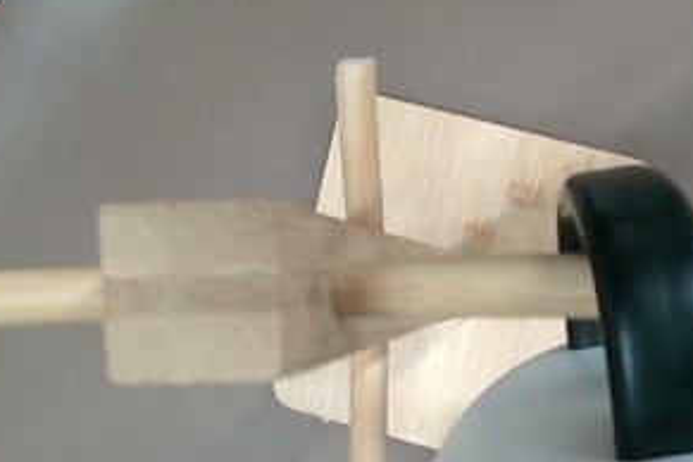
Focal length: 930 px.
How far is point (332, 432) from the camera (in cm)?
47.5
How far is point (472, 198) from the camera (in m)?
0.45
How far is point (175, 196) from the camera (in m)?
0.48
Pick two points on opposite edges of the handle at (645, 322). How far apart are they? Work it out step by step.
Real span ~ 4.2 cm
Edge pixels: (625, 166), (663, 454)
Span in the image = sqrt((663 - 625)**2 + (454 - 166)**2) = 290 px
